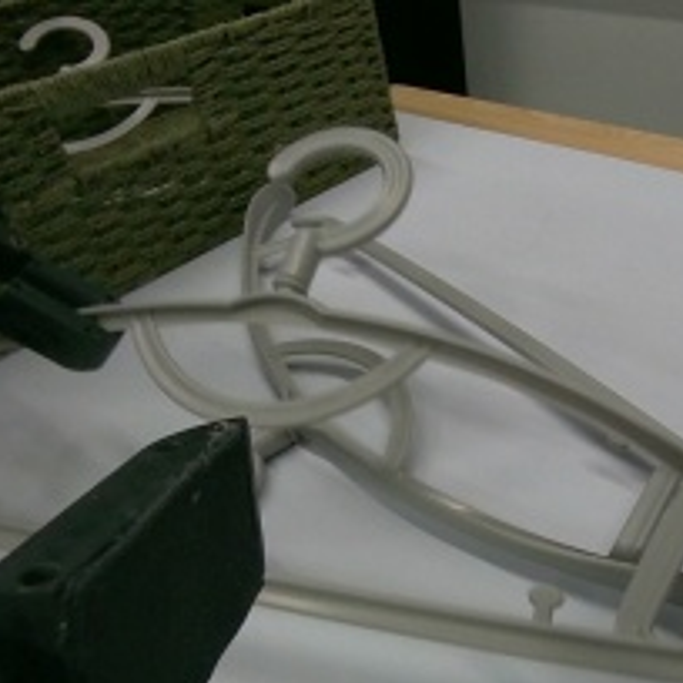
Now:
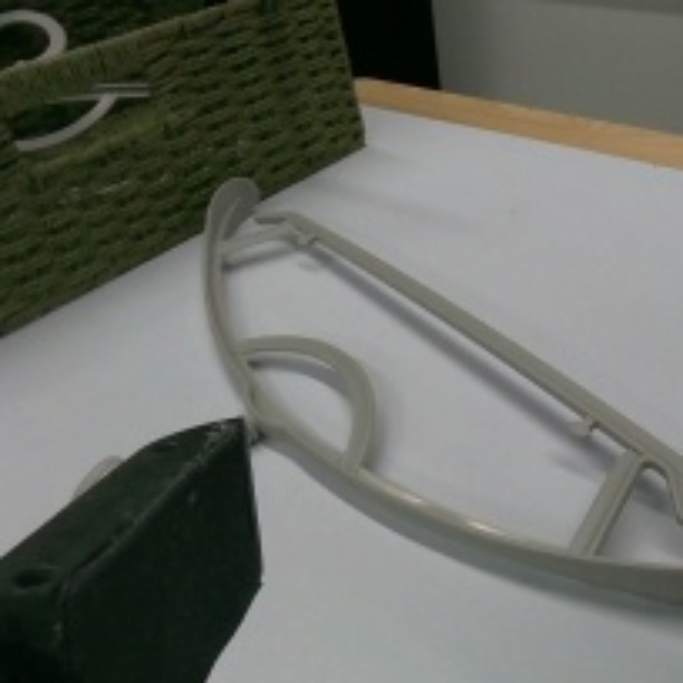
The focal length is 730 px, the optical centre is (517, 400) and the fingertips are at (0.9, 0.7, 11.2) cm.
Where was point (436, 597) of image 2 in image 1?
[475, 603]
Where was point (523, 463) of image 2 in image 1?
[560, 471]
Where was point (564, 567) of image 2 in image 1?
[601, 575]
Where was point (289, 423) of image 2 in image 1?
[327, 426]
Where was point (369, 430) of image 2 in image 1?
[407, 434]
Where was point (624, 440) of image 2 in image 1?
[663, 450]
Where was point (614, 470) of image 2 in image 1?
[652, 480]
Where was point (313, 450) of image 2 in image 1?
[351, 453]
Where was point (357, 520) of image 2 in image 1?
[395, 524]
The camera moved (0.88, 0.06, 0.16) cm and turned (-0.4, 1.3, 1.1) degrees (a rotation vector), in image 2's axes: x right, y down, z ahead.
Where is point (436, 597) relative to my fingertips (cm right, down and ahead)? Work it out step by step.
Same point in image 1: (475, 603)
Lens distortion: small
Without the rotation = (475, 603) rotated by (0.4, -1.3, -1.1) degrees = (462, 599)
Shift in x = 462 - 436 = 26 px
Pixels from centre = 462 - 517 = -55 px
Depth = (focal length * move right - pixels from centre * move ahead) / shift = (730 * 0.88 - (-55) * 0.16) / 26 = (642.4 - (-8.8)) / 26 = 651.2 / 26 = 25.0 cm
Right of the camera = (x - centre x) * depth / focal length = (436 - 517) * 25.0 / 730 = -2.8 cm
Down from the camera = (y - centre y) * depth / focal length = (597 - 400) * 25.0 / 730 = 6.7 cm
From the fingertips = (right, down, depth) - fingertips = (-2.8, 6.7, 25.0) - (0.9, 0.7, 11.2) = (-3.7, 6.0, 13.8) cm
If I closed now, would that point be between the fingertips? no
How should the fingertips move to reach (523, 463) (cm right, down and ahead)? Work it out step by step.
Same point in image 1: (560, 471)
Lens distortion: small
Without the rotation = (560, 471) rotated by (0.4, -1.3, -1.1) degrees = (545, 465)
Shift in x = 545 - 523 = 22 px
Pixels from centre = 545 - 517 = 28 px
Depth = (focal length * move right - pixels from centre * move ahead) / shift = (730 * 0.88 - 28 * 0.16) / 22 = (642.4 - 4.48) / 22 = 637.92 / 22 = 29.0 cm
Right of the camera = (x - centre x) * depth / focal length = (523 - 517) * 29.0 / 730 = 0.2 cm
Down from the camera = (y - centre y) * depth / focal length = (463 - 400) * 29.0 / 730 = 2.5 cm
From the fingertips = (right, down, depth) - fingertips = (0.2, 2.5, 29.0) - (0.9, 0.7, 11.2) = (-0.7, 1.8, 17.8) cm
If I closed now, would that point be between the fingertips? no
